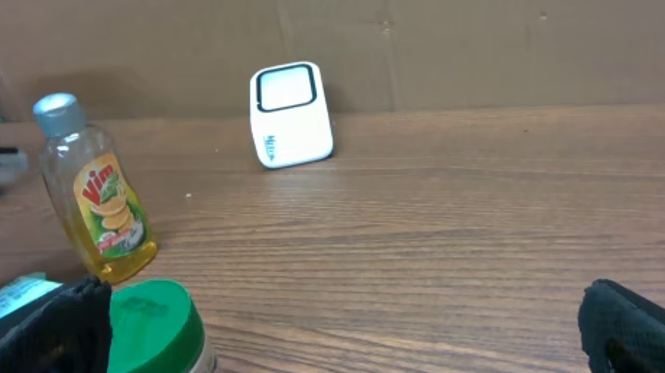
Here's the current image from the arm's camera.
Quick check: width of the bottle seen at (93, 195)? Tell me briefly. About 6.0 centimetres, judging by the image.
Report the point-to-point distance between the bottle seen at (93, 195) and the green-lidded jar seen at (164, 362). Tell me briefly. approx 20.4 centimetres
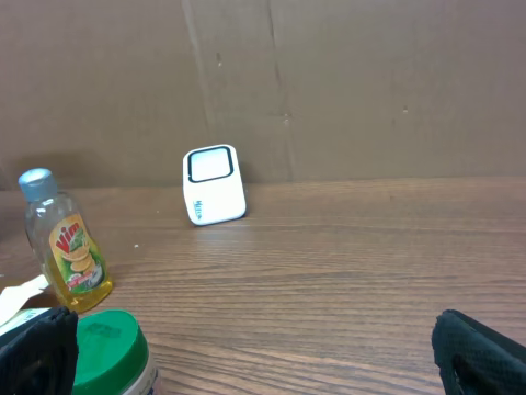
Report the point-to-point distance between the green-lidded jar seen at (117, 371) and the bottle seen at (64, 246). Tell me briefly. approx 20.3 centimetres
